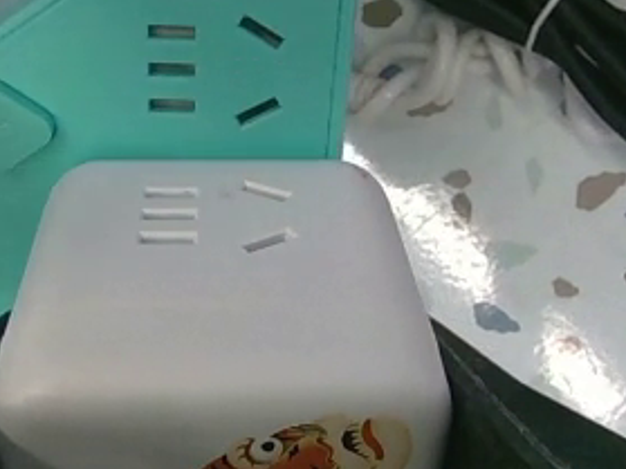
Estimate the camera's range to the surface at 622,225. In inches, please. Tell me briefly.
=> Somewhere near 13.9 inches.
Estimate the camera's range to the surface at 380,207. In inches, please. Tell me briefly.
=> Somewhere near 5.2 inches.
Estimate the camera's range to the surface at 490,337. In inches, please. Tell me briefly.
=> Somewhere near 14.8 inches.
